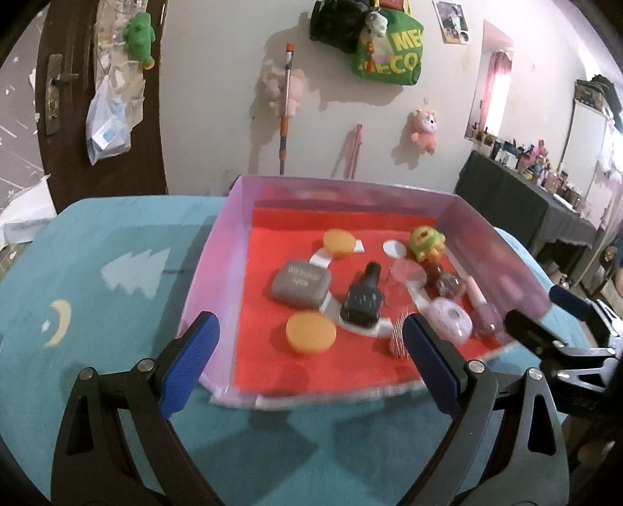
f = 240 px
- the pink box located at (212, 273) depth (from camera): 167 millimetres.
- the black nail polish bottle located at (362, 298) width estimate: 33 millimetres.
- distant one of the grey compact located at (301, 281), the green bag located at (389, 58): The green bag.
